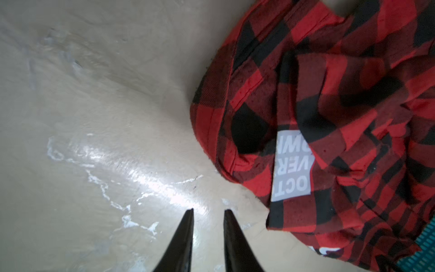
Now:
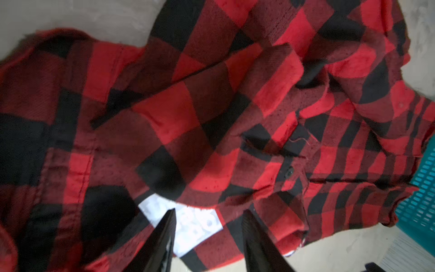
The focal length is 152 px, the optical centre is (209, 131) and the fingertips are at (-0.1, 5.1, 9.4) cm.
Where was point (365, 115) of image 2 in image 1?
[415, 155]
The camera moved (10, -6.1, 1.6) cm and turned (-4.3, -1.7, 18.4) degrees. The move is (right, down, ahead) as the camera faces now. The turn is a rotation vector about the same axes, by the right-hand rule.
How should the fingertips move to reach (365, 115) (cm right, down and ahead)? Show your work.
In image 1: (415, 155)
Lens distortion: small
With the camera's turn undone = (415, 155) rotated by (4.3, 1.7, -18.4) degrees = (425, 74)
Parallax in x = 425 - 365 = 60 px
Pixels from centre = 425 - 209 = 216 px
Depth = (focal length · move right - pixels from centre · move ahead) / parallax = (152 · 10 - 216 · 1.6) / 60 = (1520 - 345.6) / 60 = 1174.4 / 60 = 19.6 cm
Right of the camera = (x - centre x) · depth / focal length = (365 - 209) · 19.6 / 152 = 20.1 cm
Down from the camera = (y - centre y) · depth / focal length = (115 - 131) · 19.6 / 152 = -2.1 cm
Offset = (right, down, depth) - fingertips = (20.1, -2.1, 19.6) - (-0.1, 5.1, 9.4) = (20.2, -7.2, 10.2) cm
Between the fingers? no
